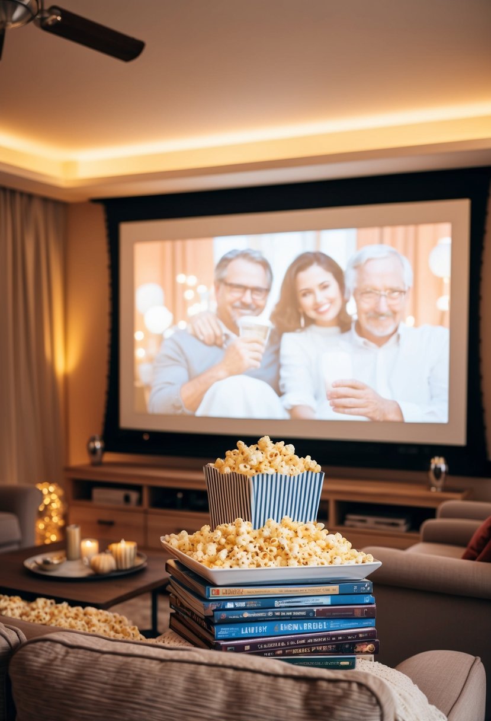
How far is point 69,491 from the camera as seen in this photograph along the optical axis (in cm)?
518

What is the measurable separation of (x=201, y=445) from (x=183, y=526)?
679mm

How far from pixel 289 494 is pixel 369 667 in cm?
31

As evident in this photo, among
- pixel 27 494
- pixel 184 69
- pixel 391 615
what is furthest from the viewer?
pixel 27 494

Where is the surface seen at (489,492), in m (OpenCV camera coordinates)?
(1.50, 0.81, 4.40)

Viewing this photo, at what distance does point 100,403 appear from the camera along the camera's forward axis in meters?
5.69

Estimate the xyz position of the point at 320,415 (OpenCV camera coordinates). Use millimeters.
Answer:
(496, 364, 4758)

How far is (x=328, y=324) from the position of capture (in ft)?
15.5

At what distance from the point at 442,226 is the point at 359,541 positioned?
78.3 inches

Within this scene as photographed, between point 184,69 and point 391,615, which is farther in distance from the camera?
point 184,69

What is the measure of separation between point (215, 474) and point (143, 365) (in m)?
4.14

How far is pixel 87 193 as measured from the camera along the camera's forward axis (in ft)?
17.5

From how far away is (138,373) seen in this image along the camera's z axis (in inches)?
211

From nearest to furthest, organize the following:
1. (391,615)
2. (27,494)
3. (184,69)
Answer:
(391,615), (184,69), (27,494)

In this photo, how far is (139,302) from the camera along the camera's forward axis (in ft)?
17.6

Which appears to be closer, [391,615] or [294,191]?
[391,615]

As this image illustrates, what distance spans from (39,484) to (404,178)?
132 inches

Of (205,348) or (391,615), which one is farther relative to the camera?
(205,348)

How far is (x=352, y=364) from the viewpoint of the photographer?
4.65 meters

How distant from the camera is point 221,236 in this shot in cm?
509

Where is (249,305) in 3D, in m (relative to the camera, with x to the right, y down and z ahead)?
(0.03, -0.38, 4.98)

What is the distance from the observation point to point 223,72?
3656mm

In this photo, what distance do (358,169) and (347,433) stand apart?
5.53 feet
